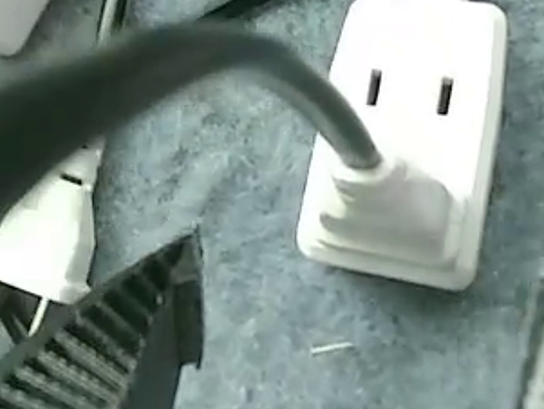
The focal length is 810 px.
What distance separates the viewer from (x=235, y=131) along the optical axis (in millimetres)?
167

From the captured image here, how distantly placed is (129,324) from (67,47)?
93mm

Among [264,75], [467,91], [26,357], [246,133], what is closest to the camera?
[264,75]

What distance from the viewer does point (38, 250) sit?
6.33 inches

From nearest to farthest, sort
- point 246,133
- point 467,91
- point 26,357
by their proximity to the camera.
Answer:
1. point 26,357
2. point 467,91
3. point 246,133

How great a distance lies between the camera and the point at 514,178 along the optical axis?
151mm

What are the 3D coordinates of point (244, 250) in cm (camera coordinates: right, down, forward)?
(-0.5, 0.9, 16.2)

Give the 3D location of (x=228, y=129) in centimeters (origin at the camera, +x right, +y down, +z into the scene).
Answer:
(-0.9, -1.5, 16.7)

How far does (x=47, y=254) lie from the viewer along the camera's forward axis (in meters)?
0.160

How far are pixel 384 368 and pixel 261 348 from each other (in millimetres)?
23

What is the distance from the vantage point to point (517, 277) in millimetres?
148

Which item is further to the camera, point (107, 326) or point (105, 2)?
point (105, 2)

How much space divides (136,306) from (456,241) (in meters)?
0.052

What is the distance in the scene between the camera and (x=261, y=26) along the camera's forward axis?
17.0 centimetres

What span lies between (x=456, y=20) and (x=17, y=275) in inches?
3.76

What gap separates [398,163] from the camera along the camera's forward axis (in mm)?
108

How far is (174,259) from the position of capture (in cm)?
12.3

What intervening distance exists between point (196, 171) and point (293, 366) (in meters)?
0.043

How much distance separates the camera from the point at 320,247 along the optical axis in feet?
0.461

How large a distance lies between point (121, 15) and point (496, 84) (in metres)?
0.082

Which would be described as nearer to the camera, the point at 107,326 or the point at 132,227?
the point at 107,326

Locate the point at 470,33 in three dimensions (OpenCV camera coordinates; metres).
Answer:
(0.034, -0.029, 0.139)

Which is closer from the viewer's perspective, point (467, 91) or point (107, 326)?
point (107, 326)
